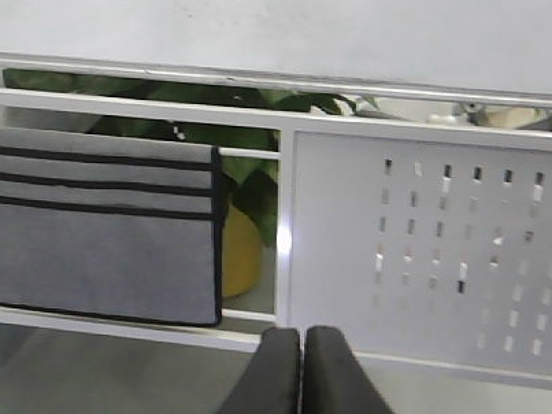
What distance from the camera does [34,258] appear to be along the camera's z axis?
1044 mm

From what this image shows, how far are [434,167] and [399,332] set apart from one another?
265mm

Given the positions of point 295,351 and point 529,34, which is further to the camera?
point 529,34

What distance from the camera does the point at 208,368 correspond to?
1660 millimetres

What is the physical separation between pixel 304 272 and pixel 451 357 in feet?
0.836

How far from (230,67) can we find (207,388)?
0.928 metres

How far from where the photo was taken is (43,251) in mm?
1036

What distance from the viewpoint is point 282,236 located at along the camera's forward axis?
38.31 inches

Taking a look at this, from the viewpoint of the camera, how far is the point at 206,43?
34.64 inches

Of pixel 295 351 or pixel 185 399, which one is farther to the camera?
pixel 185 399

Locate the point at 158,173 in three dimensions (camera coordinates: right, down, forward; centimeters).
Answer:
(-16.4, -4.6, 95.3)

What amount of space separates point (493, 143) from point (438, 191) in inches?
3.83

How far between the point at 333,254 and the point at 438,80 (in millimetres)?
288

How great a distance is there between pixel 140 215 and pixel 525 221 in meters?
0.535

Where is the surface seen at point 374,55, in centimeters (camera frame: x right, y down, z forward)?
(12.4, -19.1, 85.3)

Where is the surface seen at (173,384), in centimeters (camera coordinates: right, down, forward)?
(-24.0, 41.5, 159.6)

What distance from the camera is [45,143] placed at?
3.174 feet

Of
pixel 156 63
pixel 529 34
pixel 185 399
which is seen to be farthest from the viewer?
pixel 185 399

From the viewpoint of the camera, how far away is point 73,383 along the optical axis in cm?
159.0

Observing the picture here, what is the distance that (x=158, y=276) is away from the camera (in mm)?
1019

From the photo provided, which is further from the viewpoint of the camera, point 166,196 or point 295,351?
point 166,196

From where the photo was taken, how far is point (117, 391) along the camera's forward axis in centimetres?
156.9

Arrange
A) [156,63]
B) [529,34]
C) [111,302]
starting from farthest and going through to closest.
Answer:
[111,302]
[156,63]
[529,34]
